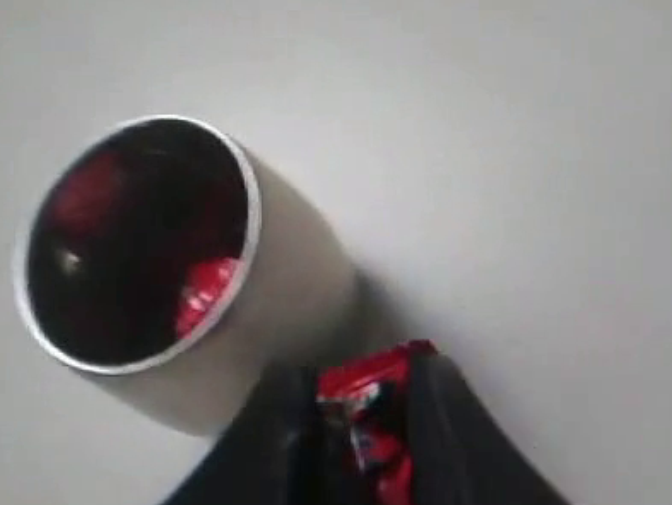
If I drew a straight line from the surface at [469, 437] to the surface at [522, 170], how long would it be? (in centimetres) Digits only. 17.7
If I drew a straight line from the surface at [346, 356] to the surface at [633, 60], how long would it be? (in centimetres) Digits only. 12.9
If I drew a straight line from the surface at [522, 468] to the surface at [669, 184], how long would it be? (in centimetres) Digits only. 17.6
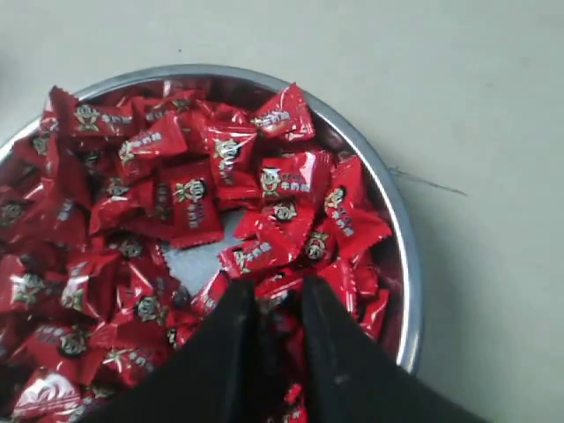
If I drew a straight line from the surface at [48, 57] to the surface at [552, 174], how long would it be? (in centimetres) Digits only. 32.3
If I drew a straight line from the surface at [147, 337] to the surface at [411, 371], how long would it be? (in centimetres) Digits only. 11.5
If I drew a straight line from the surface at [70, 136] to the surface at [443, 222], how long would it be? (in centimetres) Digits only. 19.7
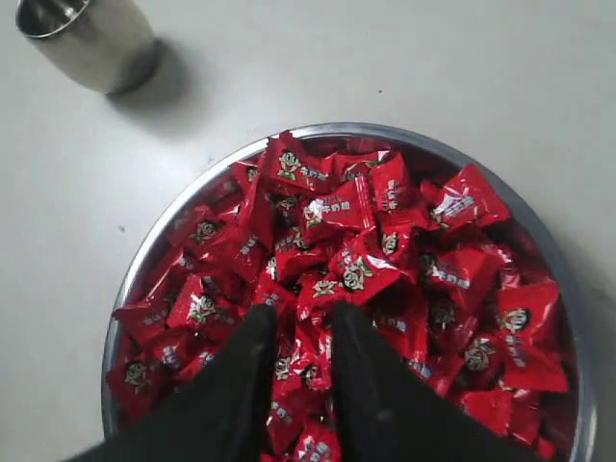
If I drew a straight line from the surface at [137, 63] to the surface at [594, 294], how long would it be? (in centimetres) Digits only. 32.0
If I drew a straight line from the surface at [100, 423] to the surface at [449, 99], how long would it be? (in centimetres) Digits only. 28.2
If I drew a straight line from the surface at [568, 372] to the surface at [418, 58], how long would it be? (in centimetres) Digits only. 19.8
